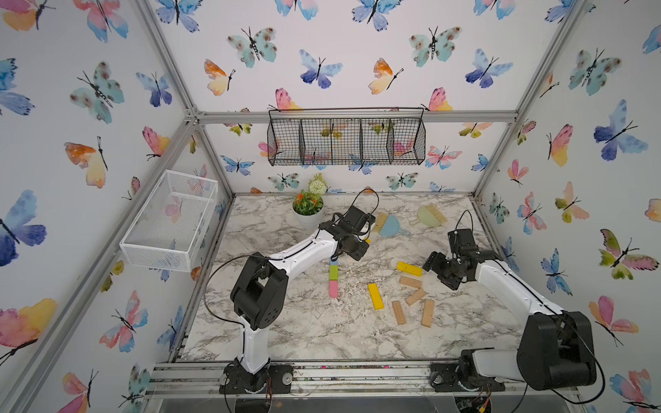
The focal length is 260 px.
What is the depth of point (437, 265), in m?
0.80
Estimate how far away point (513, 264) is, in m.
1.02
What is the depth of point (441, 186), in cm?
125.5
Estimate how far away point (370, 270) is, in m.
0.98
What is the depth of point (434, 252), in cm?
83.0
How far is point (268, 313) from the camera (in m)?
0.49
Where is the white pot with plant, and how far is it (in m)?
(307, 204), 0.972 m
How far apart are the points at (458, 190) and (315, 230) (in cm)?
72.2
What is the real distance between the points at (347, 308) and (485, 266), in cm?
47.2
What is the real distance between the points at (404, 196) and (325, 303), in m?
0.63
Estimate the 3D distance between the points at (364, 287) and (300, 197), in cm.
40.5
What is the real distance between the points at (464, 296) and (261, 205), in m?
0.92
